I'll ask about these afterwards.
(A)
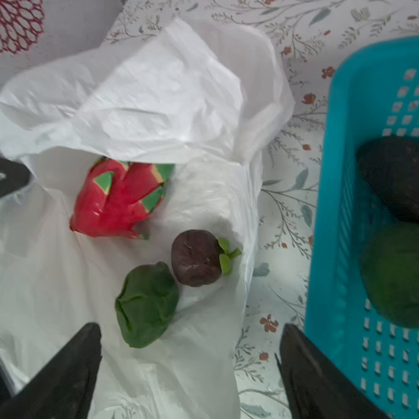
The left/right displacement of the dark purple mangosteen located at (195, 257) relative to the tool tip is 0.7 centimeters to the right.
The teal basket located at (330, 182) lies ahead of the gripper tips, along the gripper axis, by 8.7 centimeters.
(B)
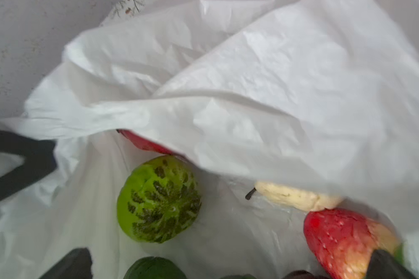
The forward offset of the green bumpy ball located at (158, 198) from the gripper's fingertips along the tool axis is 12.1 centimeters.
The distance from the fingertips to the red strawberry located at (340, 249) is 13.5 centimeters.
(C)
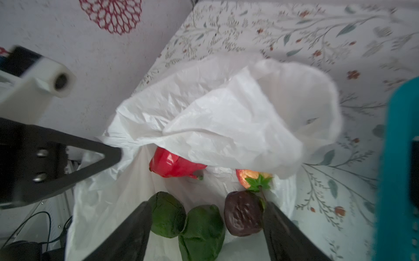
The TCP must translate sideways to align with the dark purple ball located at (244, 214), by 4.9 centimeters to the right.
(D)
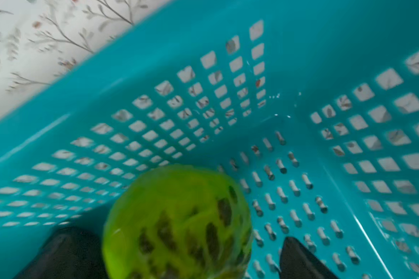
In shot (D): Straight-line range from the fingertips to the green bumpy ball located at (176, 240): 0.7 centimeters.
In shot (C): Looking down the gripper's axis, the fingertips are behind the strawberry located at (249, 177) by 9.7 centimeters.
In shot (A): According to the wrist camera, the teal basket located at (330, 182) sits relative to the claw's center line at 2.8 centimeters up.
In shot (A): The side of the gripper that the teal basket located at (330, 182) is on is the right.
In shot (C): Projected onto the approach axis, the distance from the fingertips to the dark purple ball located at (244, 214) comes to 6.2 centimeters.
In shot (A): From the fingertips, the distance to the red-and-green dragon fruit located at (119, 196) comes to 20.5 centimeters.
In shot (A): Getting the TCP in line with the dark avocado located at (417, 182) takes 18.1 centimeters to the right and 1.8 centimeters up.
